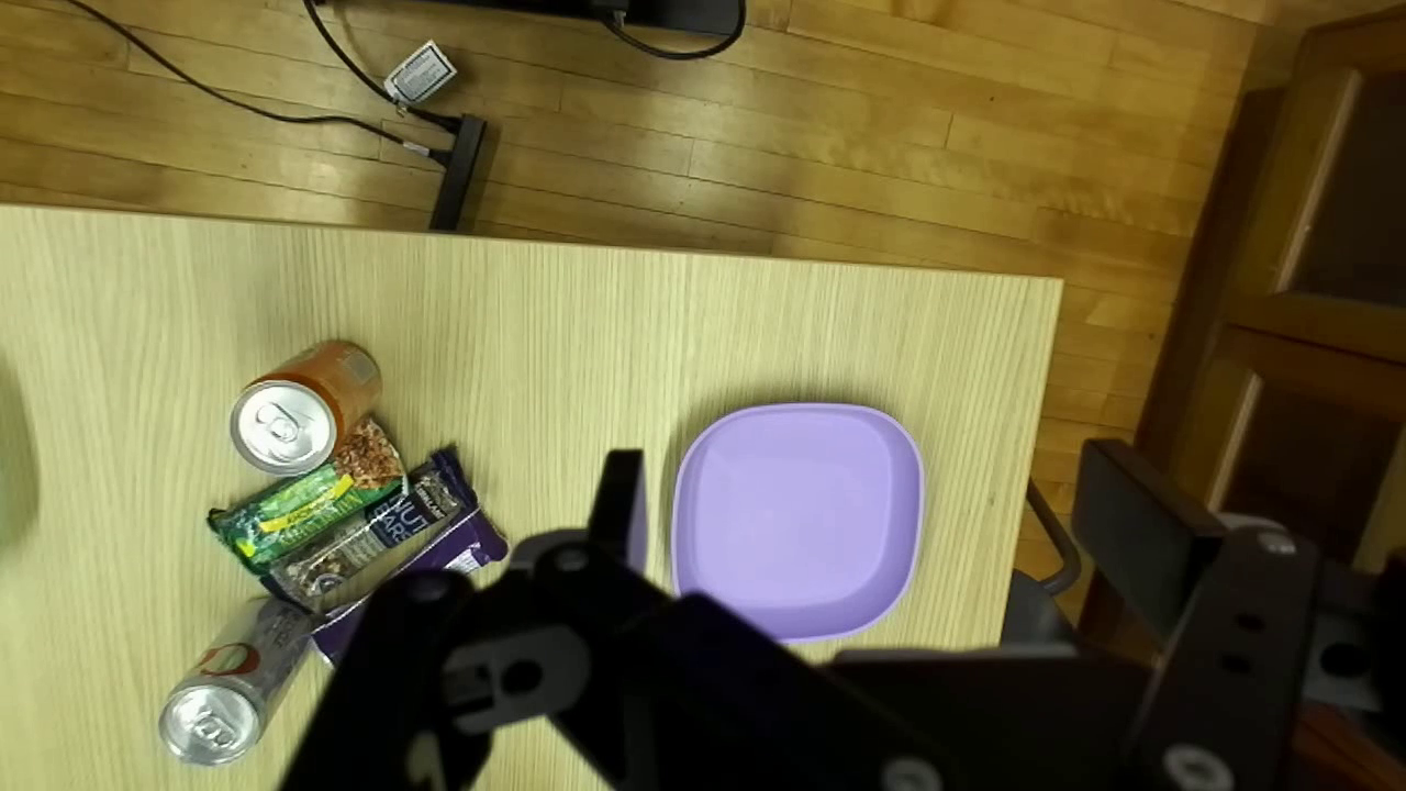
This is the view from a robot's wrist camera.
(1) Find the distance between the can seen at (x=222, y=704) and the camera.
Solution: 0.453 m.
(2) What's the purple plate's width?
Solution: 0.187 m.
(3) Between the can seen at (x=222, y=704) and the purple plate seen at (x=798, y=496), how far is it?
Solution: 0.384 m.
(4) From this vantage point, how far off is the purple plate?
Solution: 0.603 m.
